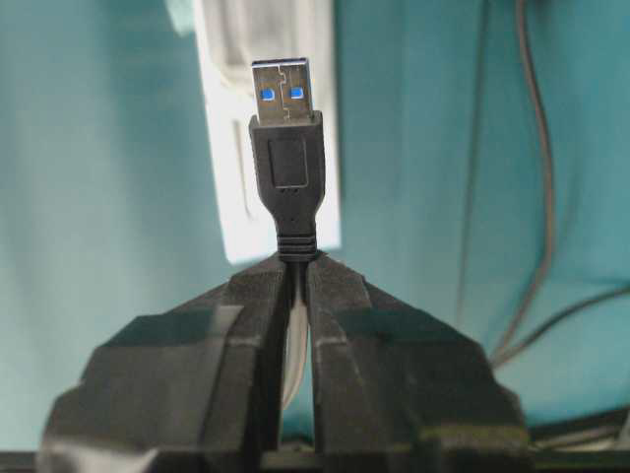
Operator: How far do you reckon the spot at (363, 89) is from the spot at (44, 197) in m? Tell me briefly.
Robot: Estimated: 0.171 m.
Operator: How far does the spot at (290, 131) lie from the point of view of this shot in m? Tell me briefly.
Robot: Looks like 0.148 m.
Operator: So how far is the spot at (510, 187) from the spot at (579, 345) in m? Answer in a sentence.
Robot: They're about 0.145 m apart.
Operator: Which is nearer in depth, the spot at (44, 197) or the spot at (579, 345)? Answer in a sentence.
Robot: The closer one is the spot at (44, 197).
